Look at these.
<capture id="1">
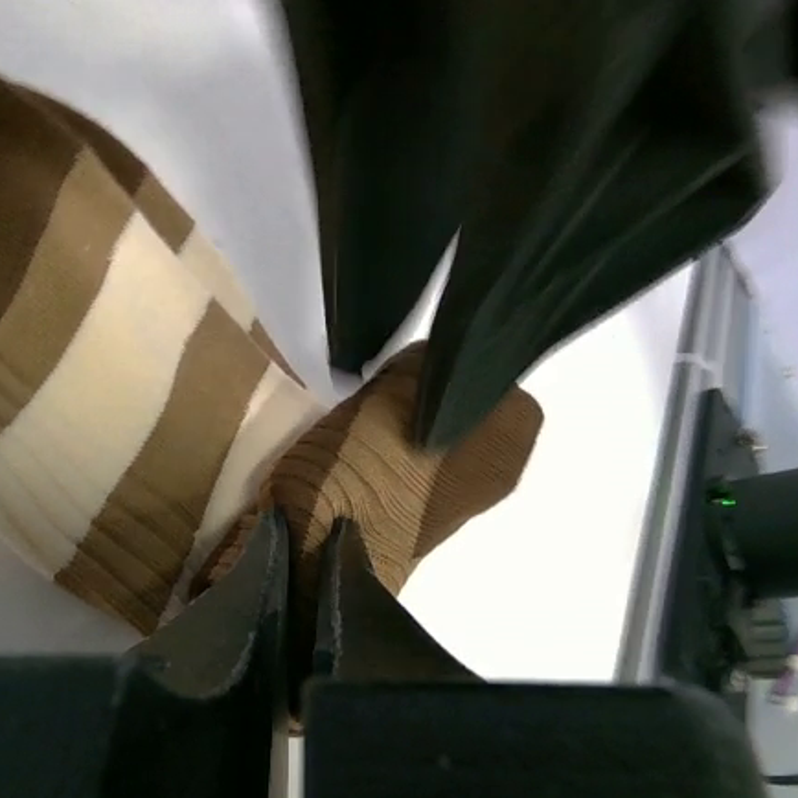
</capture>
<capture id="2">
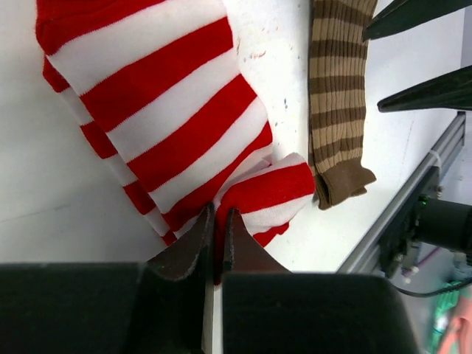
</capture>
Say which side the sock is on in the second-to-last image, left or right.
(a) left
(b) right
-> (a) left
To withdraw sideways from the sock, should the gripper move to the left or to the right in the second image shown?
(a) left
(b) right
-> (b) right
